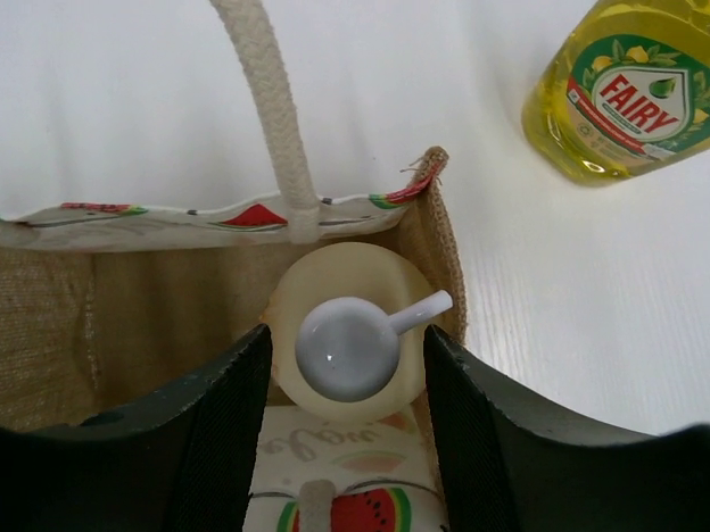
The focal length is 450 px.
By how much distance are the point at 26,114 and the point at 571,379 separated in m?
0.42

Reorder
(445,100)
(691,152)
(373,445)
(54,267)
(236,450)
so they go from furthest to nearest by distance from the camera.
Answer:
(445,100)
(54,267)
(691,152)
(373,445)
(236,450)

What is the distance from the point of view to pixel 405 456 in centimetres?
18.7

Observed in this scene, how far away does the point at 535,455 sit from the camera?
5.9 cm

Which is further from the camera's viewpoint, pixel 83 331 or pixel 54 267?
pixel 83 331

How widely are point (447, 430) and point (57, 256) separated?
24.6 cm

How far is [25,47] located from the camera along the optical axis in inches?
12.37

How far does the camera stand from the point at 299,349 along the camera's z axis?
0.13 meters

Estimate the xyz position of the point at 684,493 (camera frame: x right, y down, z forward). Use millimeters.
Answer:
(28, 20, 37)

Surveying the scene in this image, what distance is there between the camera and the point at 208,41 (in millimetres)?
312

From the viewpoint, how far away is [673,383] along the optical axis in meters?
0.29

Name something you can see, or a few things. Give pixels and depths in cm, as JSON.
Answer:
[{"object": "cream bottle", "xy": [335, 271], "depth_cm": 18.2}, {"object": "canvas bag", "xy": [153, 297], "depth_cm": 29.6}]

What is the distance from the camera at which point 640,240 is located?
0.30 metres

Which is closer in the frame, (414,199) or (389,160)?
(414,199)

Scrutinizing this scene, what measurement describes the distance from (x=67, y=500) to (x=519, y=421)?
0.07m

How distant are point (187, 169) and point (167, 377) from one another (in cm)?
14.1

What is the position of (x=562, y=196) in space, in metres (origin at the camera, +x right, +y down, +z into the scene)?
(0.141, -0.047, 0.300)

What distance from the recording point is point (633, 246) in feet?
0.98
